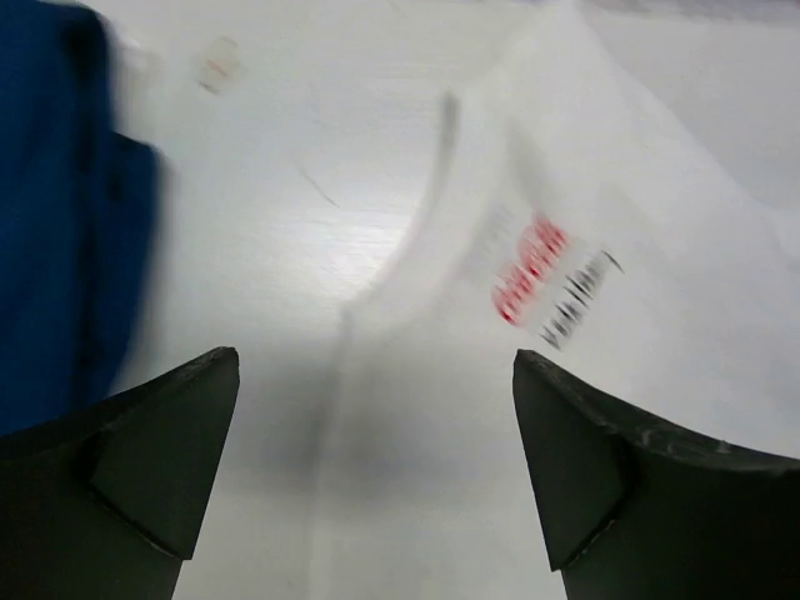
The along-axis distance from the fingertips to the cloth seen at 79,184 works out to 93 millimeters.
From the hand's current position, the cloth seen at 79,184 is to the left.
